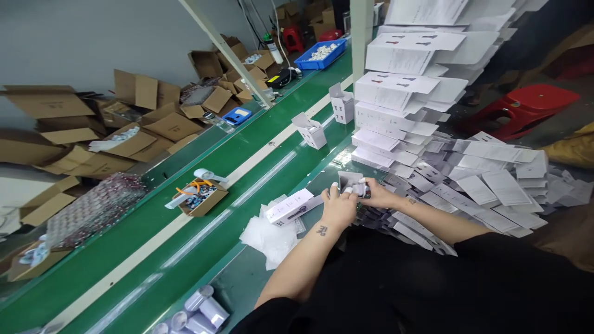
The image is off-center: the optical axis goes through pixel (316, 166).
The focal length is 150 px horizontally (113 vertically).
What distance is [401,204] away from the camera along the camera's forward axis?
1.254 feet

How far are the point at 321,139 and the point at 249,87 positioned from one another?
718mm

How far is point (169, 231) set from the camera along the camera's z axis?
707 millimetres

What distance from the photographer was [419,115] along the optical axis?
1.424 feet

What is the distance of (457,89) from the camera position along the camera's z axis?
0.339m

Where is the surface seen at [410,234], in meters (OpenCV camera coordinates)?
(0.506, 0.483, 0.783)

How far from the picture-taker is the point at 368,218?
1091 millimetres

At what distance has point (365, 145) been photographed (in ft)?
1.932

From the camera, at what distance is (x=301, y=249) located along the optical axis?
0.286m

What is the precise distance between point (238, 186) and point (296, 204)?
450 mm

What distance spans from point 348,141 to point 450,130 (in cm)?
166.7

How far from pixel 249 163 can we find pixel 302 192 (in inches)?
17.12

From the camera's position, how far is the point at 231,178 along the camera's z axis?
2.611ft

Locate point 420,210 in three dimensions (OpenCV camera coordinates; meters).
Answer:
(0.254, 0.142, 0.357)

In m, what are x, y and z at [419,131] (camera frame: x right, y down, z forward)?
(0.314, -0.141, 0.445)

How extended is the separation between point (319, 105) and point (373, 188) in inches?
32.34

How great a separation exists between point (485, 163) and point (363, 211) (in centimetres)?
72.0

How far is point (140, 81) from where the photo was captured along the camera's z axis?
6.367 feet
